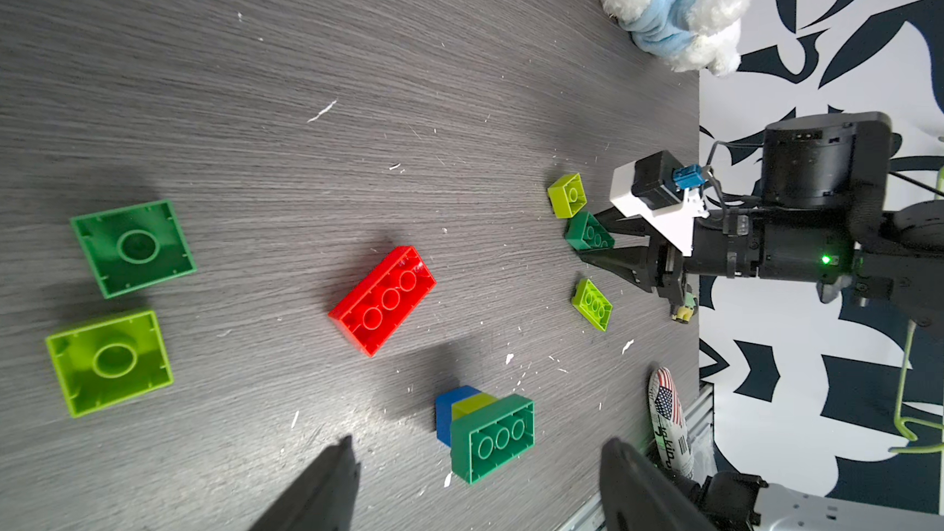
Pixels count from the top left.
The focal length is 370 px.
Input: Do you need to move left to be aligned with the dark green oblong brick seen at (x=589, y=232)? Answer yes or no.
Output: No.
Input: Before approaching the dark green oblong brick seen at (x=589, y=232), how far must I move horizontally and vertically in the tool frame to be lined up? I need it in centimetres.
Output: Shift 12.4 centimetres to the right and 6.2 centimetres down.
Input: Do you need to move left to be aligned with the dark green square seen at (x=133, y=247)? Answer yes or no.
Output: Yes.
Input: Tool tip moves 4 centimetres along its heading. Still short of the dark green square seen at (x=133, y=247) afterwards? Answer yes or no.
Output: Yes.
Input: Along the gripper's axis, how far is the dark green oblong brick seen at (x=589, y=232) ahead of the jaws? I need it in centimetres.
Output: Estimated 29.2 centimetres.
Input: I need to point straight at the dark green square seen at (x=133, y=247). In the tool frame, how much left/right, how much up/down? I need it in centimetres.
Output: The in-plane displacement from the gripper axis to the dark green square seen at (x=133, y=247) amounts to 14.3 centimetres to the left and 2.2 centimetres up.
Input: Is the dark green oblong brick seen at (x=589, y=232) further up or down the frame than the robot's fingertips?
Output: The dark green oblong brick seen at (x=589, y=232) is further up in the frame.
